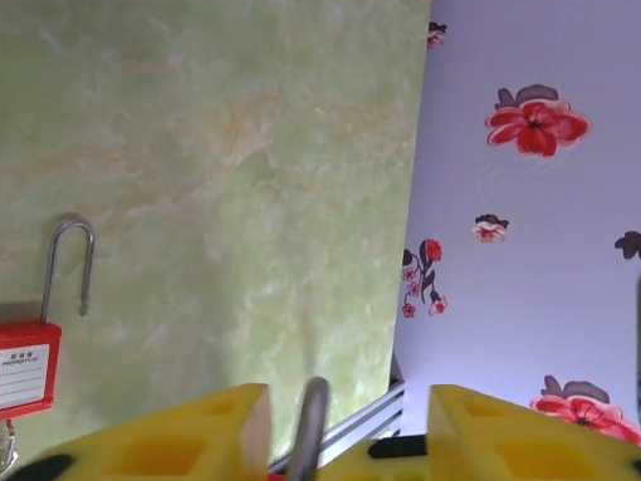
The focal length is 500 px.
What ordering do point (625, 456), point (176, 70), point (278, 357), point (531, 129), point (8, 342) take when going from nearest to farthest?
point (625, 456)
point (8, 342)
point (176, 70)
point (278, 357)
point (531, 129)

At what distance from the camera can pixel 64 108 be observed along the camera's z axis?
0.275 meters

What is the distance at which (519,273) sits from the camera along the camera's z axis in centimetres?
60.7

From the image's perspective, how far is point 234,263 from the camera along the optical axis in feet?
1.312

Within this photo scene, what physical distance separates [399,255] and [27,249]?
1.469ft

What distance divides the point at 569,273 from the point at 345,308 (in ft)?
0.895

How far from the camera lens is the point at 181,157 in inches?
13.48

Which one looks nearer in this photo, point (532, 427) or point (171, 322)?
point (532, 427)

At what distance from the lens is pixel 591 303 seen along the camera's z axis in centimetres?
56.3

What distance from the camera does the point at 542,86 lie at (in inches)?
22.63

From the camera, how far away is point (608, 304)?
0.553 metres

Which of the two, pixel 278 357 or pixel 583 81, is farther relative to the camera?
pixel 583 81

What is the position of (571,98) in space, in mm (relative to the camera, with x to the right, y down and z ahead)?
(294, -166, 558)

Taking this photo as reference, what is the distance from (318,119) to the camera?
458mm

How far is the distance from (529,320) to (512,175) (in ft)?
0.600

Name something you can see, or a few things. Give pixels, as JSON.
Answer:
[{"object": "padlock", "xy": [312, 437]}]

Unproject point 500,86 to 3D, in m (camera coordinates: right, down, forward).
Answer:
(0.227, -0.194, 0.603)

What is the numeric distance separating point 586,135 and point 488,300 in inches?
9.22
